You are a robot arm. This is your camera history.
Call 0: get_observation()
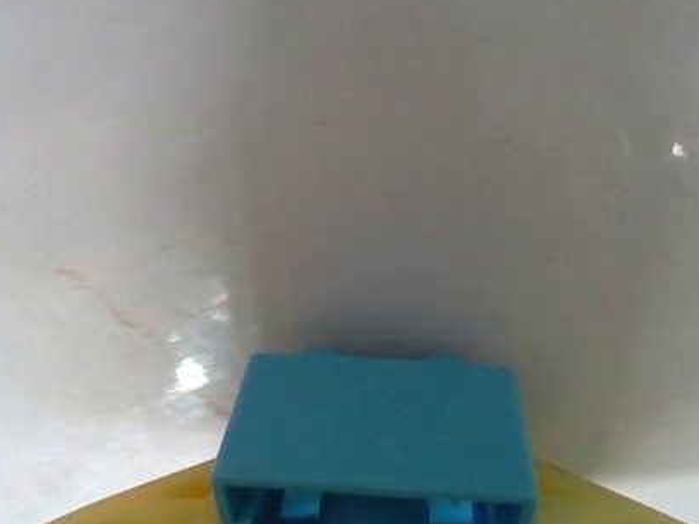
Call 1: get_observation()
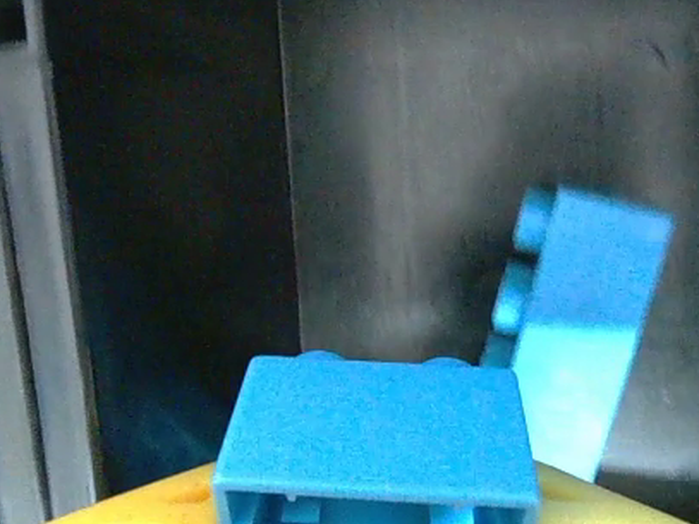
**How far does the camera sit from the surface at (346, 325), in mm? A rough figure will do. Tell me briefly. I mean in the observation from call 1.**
Roughly 162 mm.

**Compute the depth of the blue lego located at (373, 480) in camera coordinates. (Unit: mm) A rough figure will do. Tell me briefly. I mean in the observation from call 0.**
Roughly 68 mm.

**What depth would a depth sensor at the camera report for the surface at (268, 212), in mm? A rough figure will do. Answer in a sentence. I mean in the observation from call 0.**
I'd estimate 82 mm.

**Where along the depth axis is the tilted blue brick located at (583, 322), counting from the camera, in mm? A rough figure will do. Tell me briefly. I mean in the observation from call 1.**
115 mm or so.

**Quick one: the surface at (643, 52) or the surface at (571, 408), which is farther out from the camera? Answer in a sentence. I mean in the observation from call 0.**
The surface at (571, 408) is the more distant one.

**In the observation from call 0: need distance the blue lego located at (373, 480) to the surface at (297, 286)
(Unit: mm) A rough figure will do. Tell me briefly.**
Roughly 28 mm.

